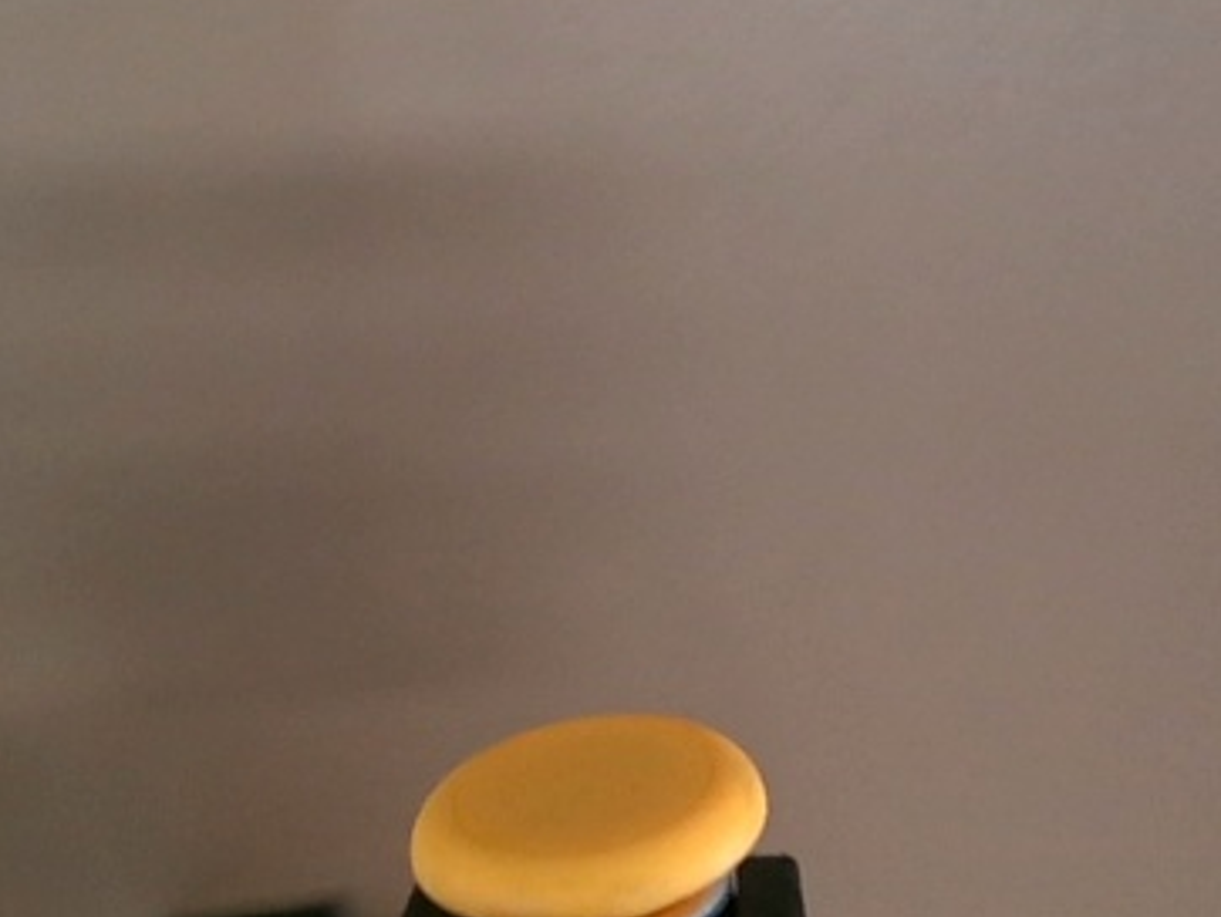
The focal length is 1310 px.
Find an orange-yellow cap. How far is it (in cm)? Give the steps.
Position in the image: (588, 817)
Edge pixels: (413, 834), (760, 834)
Span in the image = 760 - 413 = 347 px
Real span ≈ 3.7 cm
Depth = focal length * real span / span in the image = 1310 * 3.7 / 347 = 14.0 cm
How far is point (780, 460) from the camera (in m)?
0.429
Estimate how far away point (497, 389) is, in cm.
41.8
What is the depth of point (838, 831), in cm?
46.8
